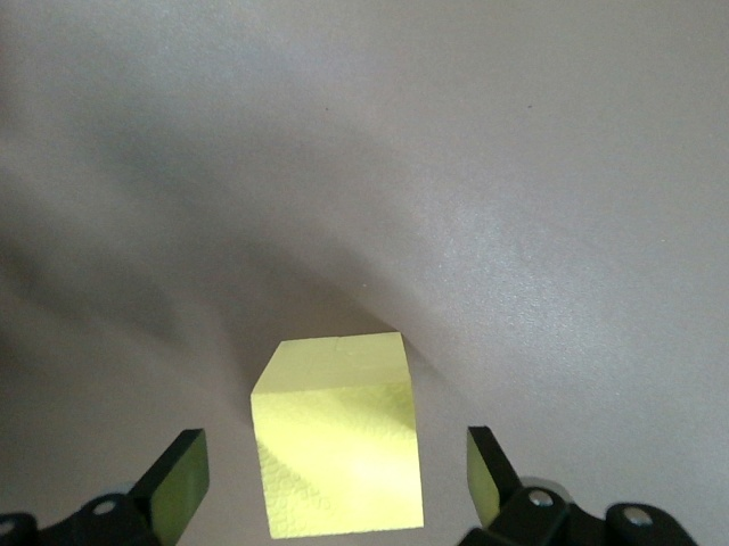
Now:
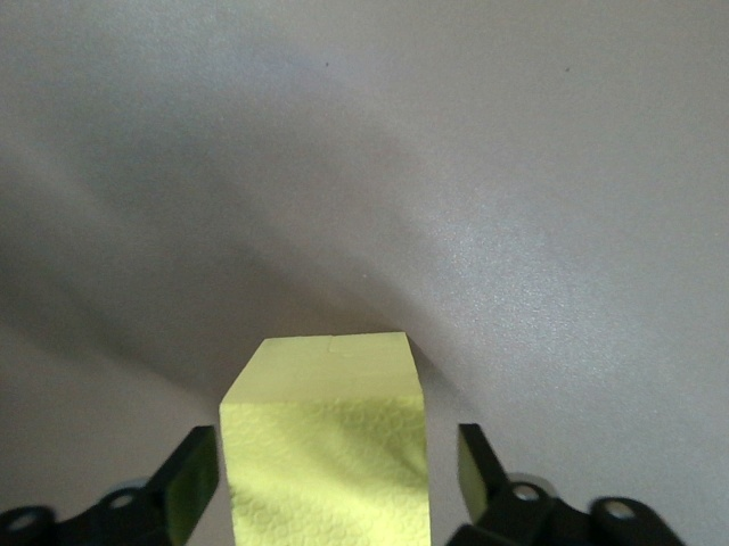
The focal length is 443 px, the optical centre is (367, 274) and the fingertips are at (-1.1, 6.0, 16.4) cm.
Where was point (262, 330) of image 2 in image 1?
[273, 326]
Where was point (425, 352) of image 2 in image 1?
[417, 348]
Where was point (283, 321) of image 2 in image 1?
[292, 320]
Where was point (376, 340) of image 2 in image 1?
[375, 340]
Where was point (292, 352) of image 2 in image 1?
[305, 351]
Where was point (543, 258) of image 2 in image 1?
[516, 265]
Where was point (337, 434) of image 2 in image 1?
[344, 416]
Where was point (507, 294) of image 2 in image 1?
[486, 297]
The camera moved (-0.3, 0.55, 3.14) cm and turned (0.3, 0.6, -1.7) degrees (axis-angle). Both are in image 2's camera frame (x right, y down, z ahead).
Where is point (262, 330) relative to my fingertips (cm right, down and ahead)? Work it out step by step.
In image 1: (273, 326)
Lens distortion: small
Without the rotation = (273, 326) rotated by (-0.3, -0.6, 1.7) degrees = (267, 326)
Shift in x = 267 - 262 = 5 px, too small to triangulate
Depth ≈ 18.5 cm
Right of the camera = (x - centre x) * depth / focal length = (262 - 367) * 18.5 / 443 = -4.4 cm
Down from the camera = (y - centre y) * depth / focal length = (330 - 274) * 18.5 / 443 = 2.3 cm
Offset = (right, down, depth) - fingertips = (-4.4, 2.3, 18.5) - (-1.1, 6.0, 16.4) = (-3.3, -3.7, 2.1) cm
If I closed now, would that point be between the fingertips? no
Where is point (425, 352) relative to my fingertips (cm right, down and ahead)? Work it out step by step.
In image 1: (417, 348)
Lens distortion: small
Without the rotation = (417, 348) rotated by (-0.3, -0.6, 1.7) degrees = (410, 352)
Shift in x = 410 - 425 = -15 px
Pixels from centre = 410 - 367 = 43 px
Depth = (focal length * move right - pixels from centre * move ahead) / shift = (443 * (-0.3) - 43 * 3.14) / (-15) = (-132.9 - 135.02) / (-15) = -267.92 / (-15) = 17.9 cm
Right of the camera = (x - centre x) * depth / focal length = (425 - 367) * 17.9 / 443 = 2.3 cm
Down from the camera = (y - centre y) * depth / focal length = (352 - 274) * 17.9 / 443 = 3.2 cm
Offset = (right, down, depth) - fingertips = (2.3, 3.2, 17.9) - (-1.1, 6.0, 16.4) = (3.4, -2.8, 1.5) cm
If I closed now, would that point be between the fingertips? no
